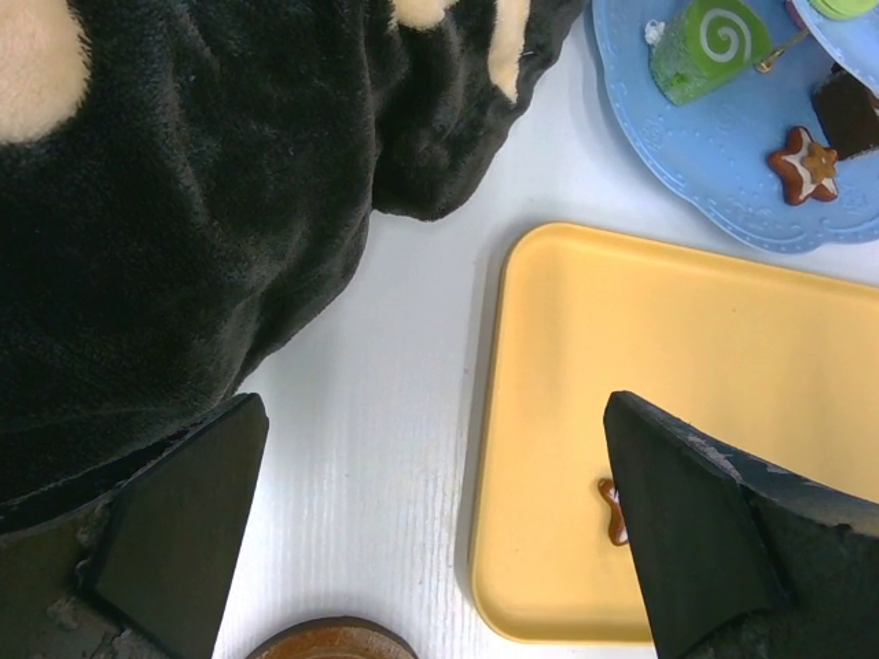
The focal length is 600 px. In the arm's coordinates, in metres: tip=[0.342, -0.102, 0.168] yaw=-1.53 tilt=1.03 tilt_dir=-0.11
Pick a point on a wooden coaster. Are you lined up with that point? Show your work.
Wooden coaster: at (345, 632)
Going straight down, the gripper lands at: (363, 407)
Offset right in the image ≈ -0.009 m
Offset up in the image ≈ -0.106 m
Image right, in the arm's axes = (cos(yaw), sin(yaw)) = (cos(-1.53), sin(-1.53)) = (0.041, -0.999)
Image up, in the arm's axes = (-sin(yaw), cos(yaw)) = (0.999, 0.041)
Move = offset right × image right + offset up × image up = -0.009 × (0.041, -0.999) + (-0.106) × (0.999, 0.041) = (-0.106, 0.005) m
Target = tip + move = (0.342, -0.102) + (-0.106, 0.005) = (0.236, -0.097) m
Distance to move = √((-0.106)² + 0.005²) = 0.106 m
Lined up (within 0.02 m)? 0.106 ≥ 0.02, so no
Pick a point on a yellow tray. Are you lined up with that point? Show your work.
Yellow tray: at (790, 357)
Going straight down, the gripper lands at: (363, 407)
Offset right in the image ≈ 0.264 m
Offset up in the image ≈ 0.027 m
Image right, in the arm's axes = (cos(yaw), sin(yaw)) = (cos(-1.53), sin(-1.53)) = (0.041, -0.999)
Image up, in the arm's axes = (-sin(yaw), cos(yaw)) = (0.999, 0.041)
Move = offset right × image right + offset up × image up = 0.264 × (0.041, -0.999) + 0.027 × (0.999, 0.041) = (0.038, -0.263) m
Target = tip + move = (0.342, -0.102) + (0.038, -0.263) = (0.380, -0.365) m
Distance to move = √(0.038² + (-0.263)²) = 0.266 m
Lined up (within 0.02 m)? 0.266 ≥ 0.02, so no
